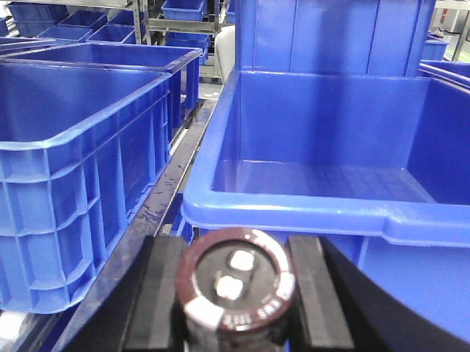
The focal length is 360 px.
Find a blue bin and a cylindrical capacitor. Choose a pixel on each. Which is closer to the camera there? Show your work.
Blue bin: pixel (84, 155), depth ≈ 31.6 cm
Cylindrical capacitor: pixel (236, 281), depth ≈ 8.8 cm
Comparison: 8.8 < 31.6
Closer to the camera: cylindrical capacitor
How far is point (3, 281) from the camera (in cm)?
30.4
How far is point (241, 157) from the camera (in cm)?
65.8
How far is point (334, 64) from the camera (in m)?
0.60
